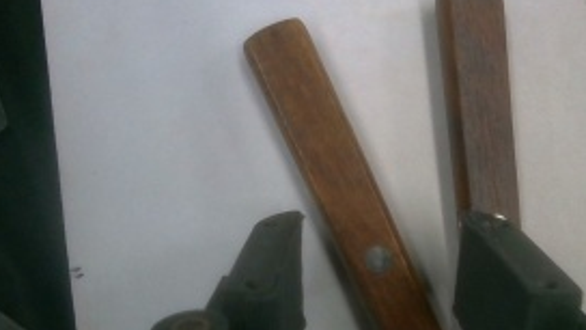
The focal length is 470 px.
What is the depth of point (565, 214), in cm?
12.2
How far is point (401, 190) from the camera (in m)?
0.120
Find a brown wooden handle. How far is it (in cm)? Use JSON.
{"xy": [281, 52], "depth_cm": 11.2}
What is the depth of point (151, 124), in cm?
11.9
